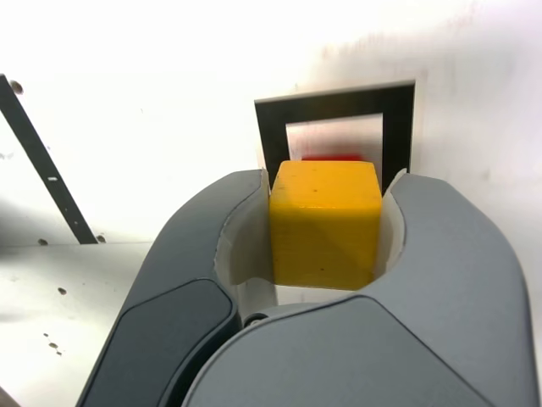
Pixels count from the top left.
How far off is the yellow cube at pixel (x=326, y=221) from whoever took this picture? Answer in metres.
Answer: ~0.115 m
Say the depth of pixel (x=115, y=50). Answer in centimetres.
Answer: ~20.8 cm
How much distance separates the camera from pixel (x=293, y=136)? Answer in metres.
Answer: ~0.221 m
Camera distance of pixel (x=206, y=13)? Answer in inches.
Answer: ~7.5 in
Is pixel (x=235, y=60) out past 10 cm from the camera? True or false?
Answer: true
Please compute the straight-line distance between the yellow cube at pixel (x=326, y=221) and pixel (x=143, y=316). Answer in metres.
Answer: ~0.068 m
